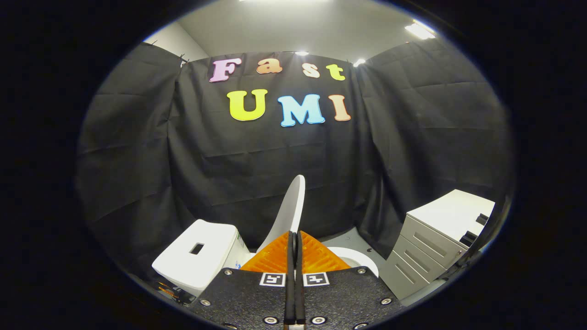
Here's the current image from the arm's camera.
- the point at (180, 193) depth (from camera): 826 mm
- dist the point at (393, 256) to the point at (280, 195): 897 mm
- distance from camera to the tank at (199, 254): 290 mm
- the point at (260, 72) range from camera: 1012 mm
